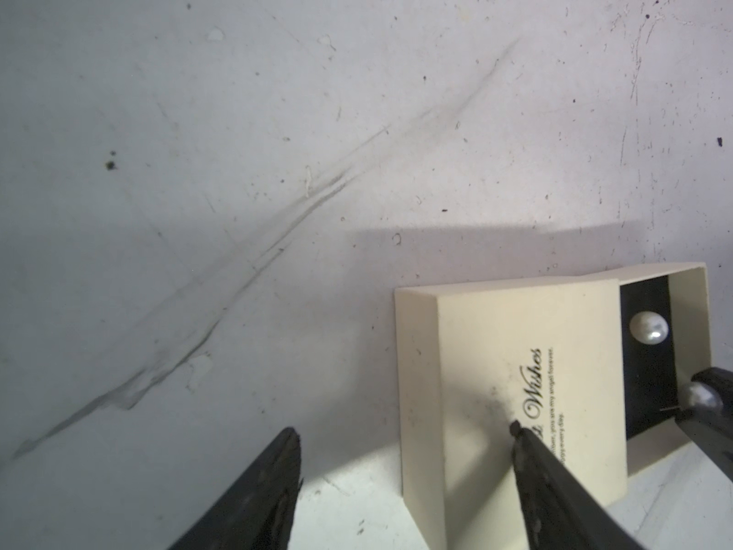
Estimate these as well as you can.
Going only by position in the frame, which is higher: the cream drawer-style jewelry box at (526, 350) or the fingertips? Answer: The cream drawer-style jewelry box at (526, 350)
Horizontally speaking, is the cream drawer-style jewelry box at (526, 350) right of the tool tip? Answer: Yes
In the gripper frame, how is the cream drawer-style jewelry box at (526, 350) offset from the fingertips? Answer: 0.037 m right, 0.021 m up, 0.017 m forward
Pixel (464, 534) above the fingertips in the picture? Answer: No
